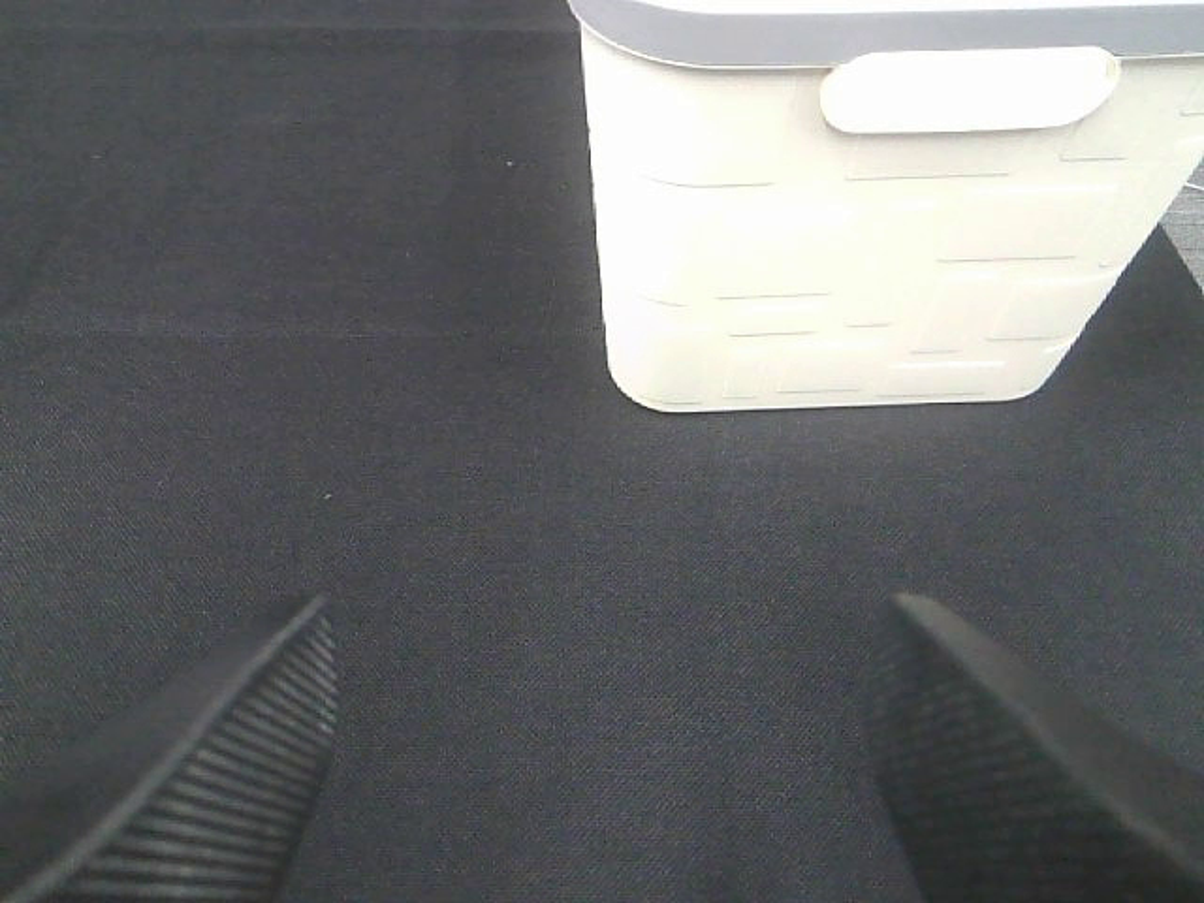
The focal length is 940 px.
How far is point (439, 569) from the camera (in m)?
0.38
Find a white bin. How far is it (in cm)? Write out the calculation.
Location: (845, 245)
Edges: (595, 205), (1169, 205)
Apparent size = 1169 - 595 = 574 px
Physical size ≈ 19.7 cm
Depth = focal length × physical size / apparent size = 940 × 19.7 / 574 = 32.3 cm
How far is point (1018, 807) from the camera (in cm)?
8.4
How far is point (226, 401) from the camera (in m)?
0.43
